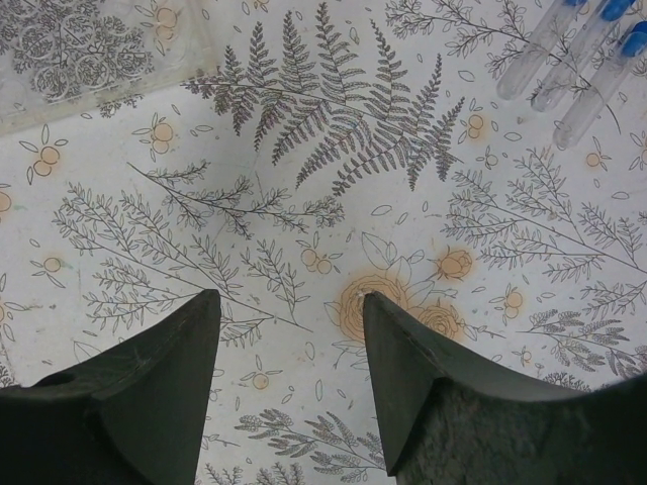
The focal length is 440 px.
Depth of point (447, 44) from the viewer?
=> about 25.6 centimeters
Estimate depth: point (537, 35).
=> about 26.4 centimeters
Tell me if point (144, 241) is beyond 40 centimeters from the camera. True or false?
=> false
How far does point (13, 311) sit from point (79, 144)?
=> about 9.8 centimeters
